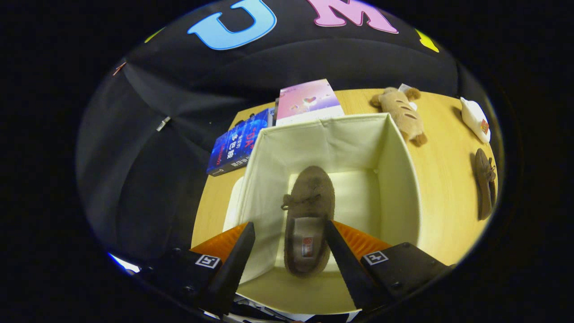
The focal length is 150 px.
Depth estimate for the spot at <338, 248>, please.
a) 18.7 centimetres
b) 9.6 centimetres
b
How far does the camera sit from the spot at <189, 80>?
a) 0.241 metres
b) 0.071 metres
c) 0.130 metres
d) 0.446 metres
d
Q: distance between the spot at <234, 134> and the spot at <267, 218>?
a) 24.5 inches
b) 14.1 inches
b
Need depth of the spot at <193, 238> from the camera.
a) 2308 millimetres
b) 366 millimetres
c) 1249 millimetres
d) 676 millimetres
b
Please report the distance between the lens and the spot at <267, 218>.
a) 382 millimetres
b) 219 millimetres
b
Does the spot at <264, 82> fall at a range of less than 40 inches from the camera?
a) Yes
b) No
a
